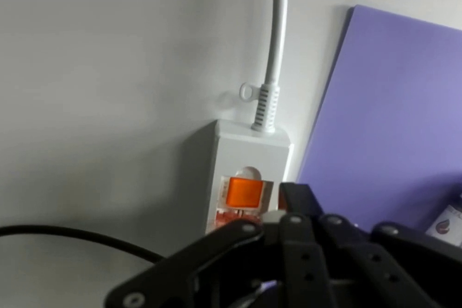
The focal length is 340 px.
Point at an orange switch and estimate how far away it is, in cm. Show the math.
Pixel: (244, 192)
Edges: (227, 191), (261, 195)
Apparent size = √((261 − 227)² + (195 − 191)²) = 34 px
Physical size ≈ 2.2 cm
Distance from the camera = focal length × physical size / apparent size = 340 × 2.2 / 34 = 22.0 cm
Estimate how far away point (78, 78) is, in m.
0.228
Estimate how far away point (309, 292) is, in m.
0.082
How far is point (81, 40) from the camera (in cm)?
21.9
